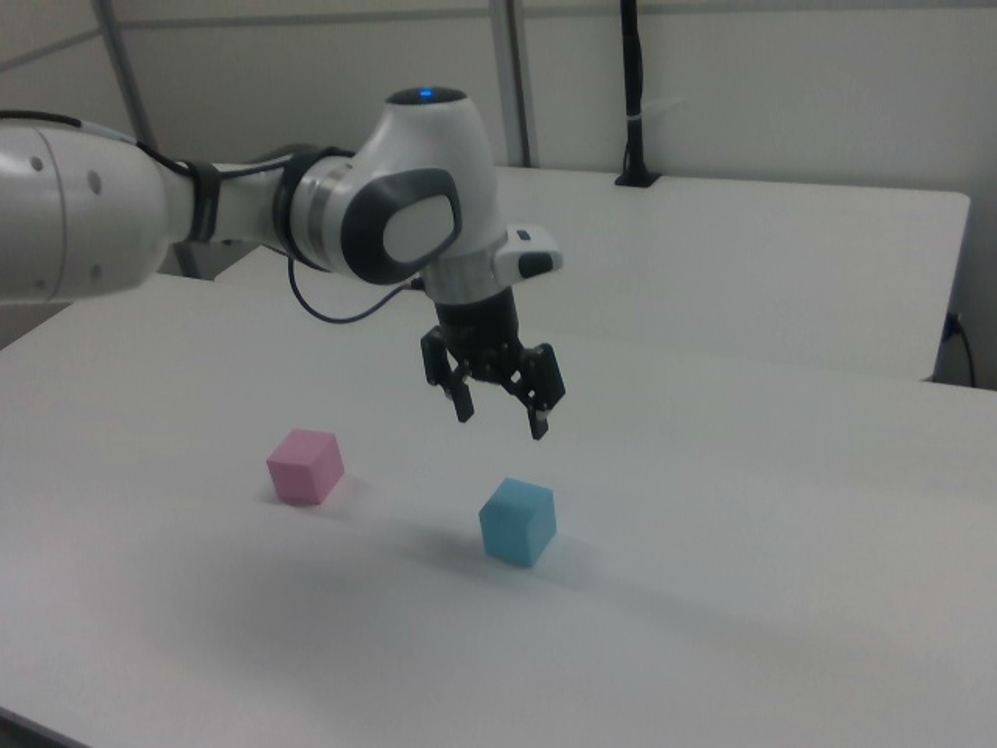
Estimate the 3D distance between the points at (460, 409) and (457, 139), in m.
0.308
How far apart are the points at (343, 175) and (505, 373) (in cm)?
25.7
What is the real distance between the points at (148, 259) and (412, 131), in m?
0.242
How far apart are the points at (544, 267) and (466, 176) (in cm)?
11.8
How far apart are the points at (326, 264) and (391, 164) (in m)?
0.099
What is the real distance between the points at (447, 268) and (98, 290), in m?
0.308
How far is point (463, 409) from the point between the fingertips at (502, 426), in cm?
4.5
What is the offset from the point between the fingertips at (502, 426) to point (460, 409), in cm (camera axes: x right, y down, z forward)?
-4.3, -1.7, 0.7
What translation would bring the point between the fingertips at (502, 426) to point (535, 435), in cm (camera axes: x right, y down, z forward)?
3.2, 0.7, -3.6
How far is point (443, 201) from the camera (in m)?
0.759
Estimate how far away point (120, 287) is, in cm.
61.4
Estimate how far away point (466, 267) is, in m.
0.823
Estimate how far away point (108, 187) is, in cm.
57.8
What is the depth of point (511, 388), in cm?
90.4
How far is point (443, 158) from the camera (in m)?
0.766
